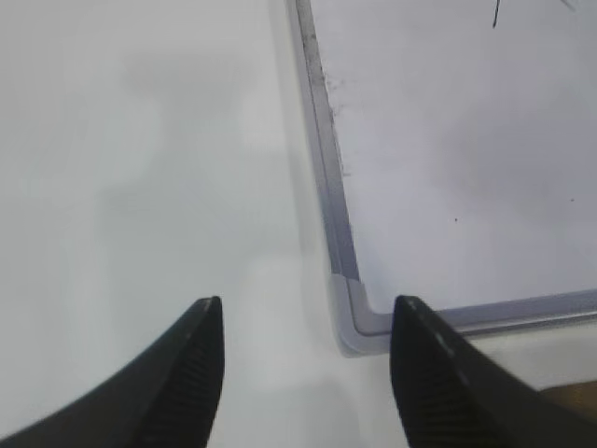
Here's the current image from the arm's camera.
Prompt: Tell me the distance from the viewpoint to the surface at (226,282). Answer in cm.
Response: 29.5 cm.

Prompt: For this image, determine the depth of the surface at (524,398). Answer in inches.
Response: 2.9 in.

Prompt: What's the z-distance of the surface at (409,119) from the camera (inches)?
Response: 12.7 in.

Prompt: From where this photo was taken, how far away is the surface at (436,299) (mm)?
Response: 278 mm.

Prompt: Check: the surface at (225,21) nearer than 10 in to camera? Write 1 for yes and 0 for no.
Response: 0

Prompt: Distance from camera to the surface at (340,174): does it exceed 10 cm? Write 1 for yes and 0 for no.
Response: 1

